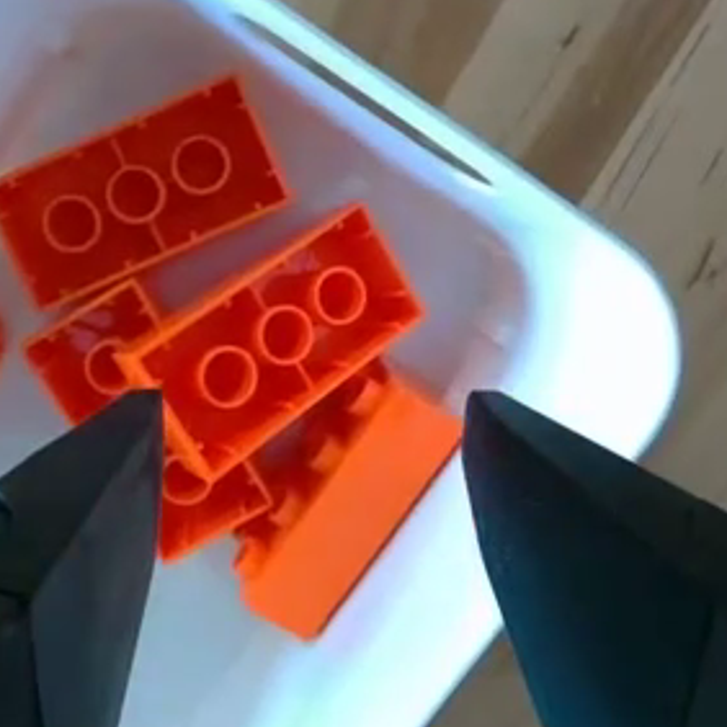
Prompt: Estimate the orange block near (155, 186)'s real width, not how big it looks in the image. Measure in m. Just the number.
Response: 0.030

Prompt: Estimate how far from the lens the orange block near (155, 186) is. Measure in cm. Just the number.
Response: 18.7

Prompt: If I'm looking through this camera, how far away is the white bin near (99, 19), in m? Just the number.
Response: 0.210

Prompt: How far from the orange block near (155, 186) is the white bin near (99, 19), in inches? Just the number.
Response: 2.1

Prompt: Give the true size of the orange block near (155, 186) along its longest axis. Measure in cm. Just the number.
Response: 6.3

